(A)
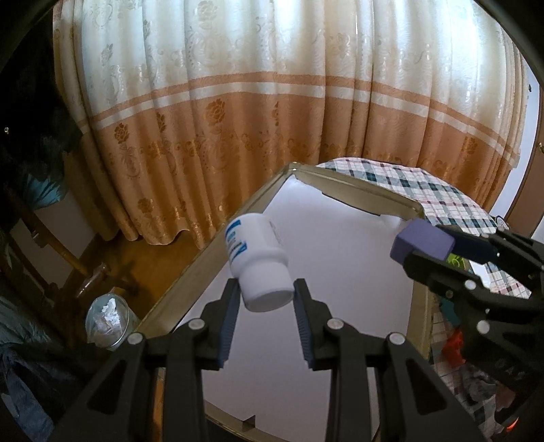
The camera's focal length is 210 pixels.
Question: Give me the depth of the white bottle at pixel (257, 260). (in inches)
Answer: 4.5 inches.

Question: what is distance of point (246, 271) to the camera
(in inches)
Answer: 4.4 inches.

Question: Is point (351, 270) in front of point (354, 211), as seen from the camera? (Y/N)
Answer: Y.

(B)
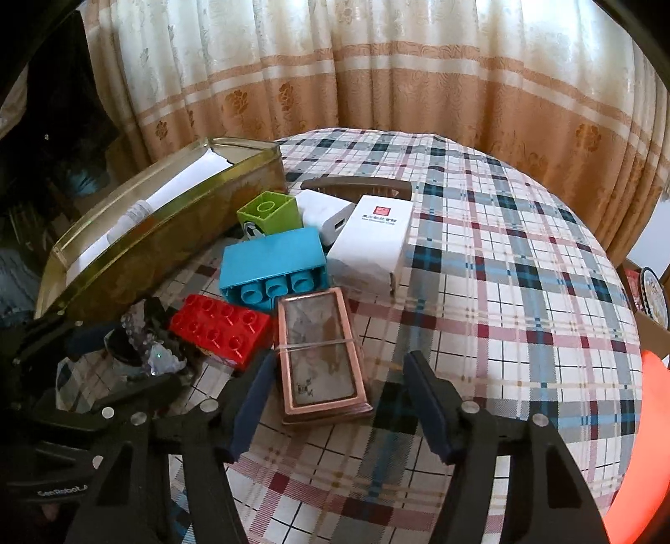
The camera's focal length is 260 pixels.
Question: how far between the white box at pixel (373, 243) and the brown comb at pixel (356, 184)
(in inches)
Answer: 3.3 inches.

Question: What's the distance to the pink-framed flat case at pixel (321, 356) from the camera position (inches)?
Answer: 4.7 inches.

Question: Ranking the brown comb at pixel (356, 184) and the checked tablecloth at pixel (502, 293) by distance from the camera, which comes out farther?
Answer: The brown comb.

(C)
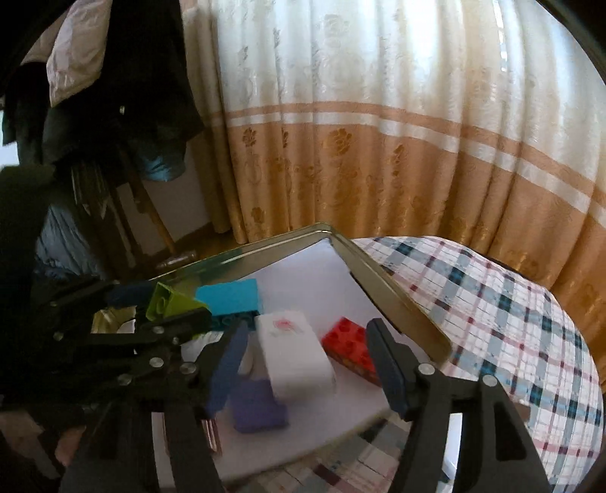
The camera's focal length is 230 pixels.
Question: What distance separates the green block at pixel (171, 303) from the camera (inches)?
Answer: 5.7 inches.

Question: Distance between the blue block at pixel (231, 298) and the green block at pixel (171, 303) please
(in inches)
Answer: 2.6 inches.

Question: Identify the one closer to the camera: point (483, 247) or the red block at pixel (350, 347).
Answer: The red block at pixel (350, 347).

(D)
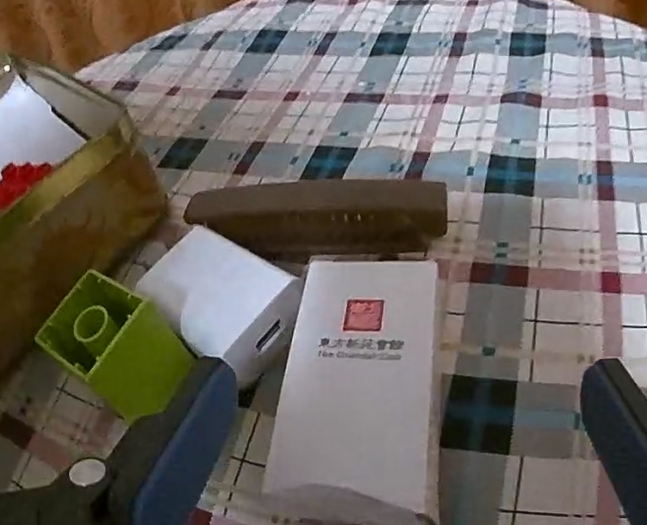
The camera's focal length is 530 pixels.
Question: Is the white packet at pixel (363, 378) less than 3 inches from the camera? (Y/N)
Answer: N.

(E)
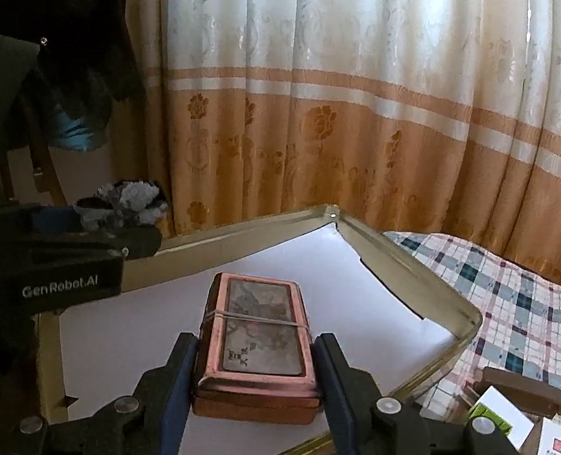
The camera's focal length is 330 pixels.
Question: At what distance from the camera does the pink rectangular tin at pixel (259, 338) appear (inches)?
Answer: 4.5 inches.

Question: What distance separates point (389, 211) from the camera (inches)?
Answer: 26.9 inches.

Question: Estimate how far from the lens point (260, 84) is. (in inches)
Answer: 29.3 inches.

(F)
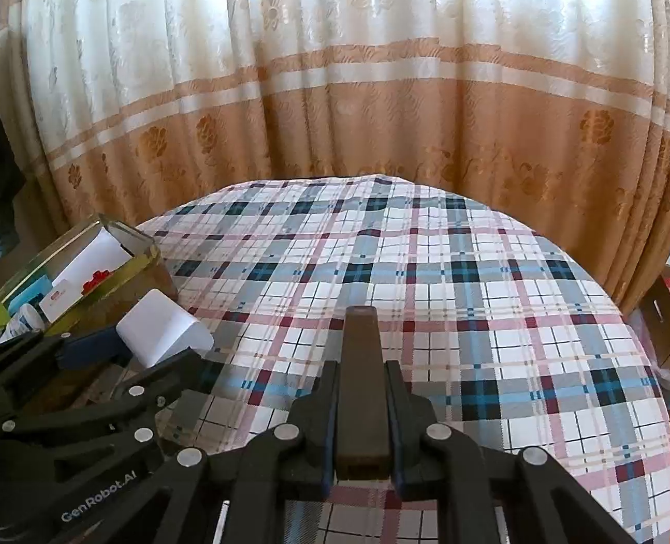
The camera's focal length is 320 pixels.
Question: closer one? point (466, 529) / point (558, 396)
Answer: Point (466, 529).

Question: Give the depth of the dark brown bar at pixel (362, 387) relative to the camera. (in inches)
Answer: 4.0 inches.

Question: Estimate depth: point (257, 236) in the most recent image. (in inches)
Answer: 12.3 inches.

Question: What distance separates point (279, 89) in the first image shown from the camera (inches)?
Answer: 19.4 inches.

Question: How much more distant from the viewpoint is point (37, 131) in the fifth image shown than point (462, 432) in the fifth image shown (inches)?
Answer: 22.6 inches.

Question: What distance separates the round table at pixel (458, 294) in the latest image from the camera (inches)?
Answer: 8.3 inches.

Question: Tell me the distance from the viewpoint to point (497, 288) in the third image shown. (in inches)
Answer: 9.2 inches.

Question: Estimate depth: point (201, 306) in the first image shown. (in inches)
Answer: 6.9 inches.

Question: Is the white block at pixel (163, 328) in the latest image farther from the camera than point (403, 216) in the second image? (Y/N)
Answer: N.

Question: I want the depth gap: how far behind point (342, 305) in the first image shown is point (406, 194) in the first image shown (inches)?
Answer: 5.9 inches.

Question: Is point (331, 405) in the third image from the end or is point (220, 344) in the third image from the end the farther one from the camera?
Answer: Point (220, 344) in the third image from the end.

